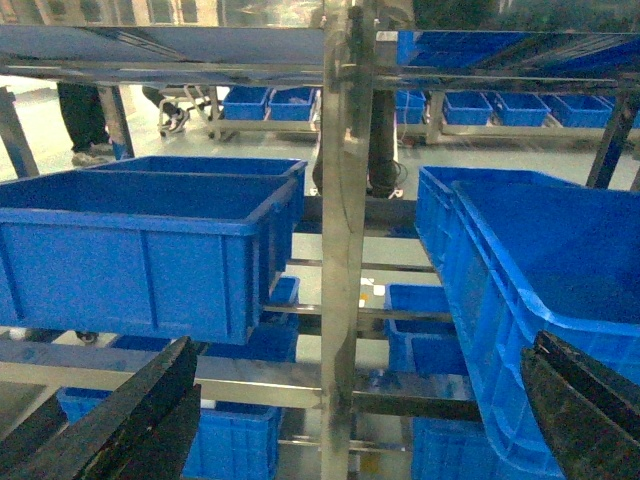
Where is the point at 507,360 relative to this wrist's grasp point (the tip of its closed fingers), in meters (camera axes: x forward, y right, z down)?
(0.273, 0.155, 0.080)

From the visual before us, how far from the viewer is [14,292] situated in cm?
53.4

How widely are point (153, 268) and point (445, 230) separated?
467 millimetres

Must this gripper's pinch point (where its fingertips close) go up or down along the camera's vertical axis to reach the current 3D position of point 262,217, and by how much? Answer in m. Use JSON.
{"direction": "up", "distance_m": 0.063}

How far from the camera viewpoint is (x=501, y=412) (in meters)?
0.389

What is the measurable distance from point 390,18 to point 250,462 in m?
0.766

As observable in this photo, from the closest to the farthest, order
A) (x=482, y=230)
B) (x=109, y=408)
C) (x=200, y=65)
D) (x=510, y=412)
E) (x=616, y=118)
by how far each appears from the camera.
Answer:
(x=109, y=408)
(x=510, y=412)
(x=482, y=230)
(x=200, y=65)
(x=616, y=118)

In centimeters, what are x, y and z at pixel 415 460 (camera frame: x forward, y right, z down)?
(80.1, 17.0, 41.8)

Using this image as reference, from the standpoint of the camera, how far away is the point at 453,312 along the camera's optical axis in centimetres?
57.3

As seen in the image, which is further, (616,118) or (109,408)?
(616,118)

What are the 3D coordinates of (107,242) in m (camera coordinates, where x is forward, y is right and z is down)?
(0.493, -0.271, -0.009)

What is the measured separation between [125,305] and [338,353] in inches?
11.38

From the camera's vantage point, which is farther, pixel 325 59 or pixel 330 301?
pixel 330 301

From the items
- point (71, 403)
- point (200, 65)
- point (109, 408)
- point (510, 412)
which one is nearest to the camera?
point (109, 408)

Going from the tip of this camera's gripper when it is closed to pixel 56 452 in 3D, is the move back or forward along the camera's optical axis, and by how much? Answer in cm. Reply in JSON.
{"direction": "back", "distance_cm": 3.6}

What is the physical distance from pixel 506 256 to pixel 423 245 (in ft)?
1.542

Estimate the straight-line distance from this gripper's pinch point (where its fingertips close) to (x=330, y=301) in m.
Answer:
0.316

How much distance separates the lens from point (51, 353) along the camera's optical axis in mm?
525

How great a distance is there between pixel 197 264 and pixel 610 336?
41.9cm

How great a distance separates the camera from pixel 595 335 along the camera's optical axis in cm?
30.0

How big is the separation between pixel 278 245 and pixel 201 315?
0.670ft

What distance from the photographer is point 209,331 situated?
0.530 metres

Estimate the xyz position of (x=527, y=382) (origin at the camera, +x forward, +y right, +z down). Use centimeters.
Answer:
(10.3, 5.0, 3.4)

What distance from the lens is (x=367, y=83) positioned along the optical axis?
0.309 metres

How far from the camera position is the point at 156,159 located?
41.23 inches

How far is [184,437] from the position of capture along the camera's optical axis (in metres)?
0.093

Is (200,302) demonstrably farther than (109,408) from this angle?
Yes
